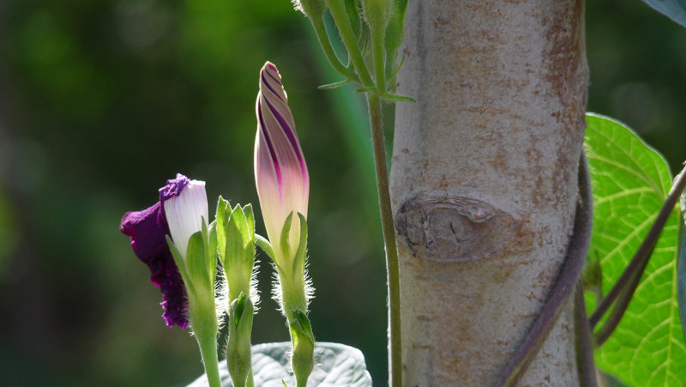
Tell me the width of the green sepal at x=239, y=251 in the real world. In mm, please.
6 mm.

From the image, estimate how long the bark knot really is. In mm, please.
27 mm.

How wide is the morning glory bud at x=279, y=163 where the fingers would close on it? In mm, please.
10 mm.

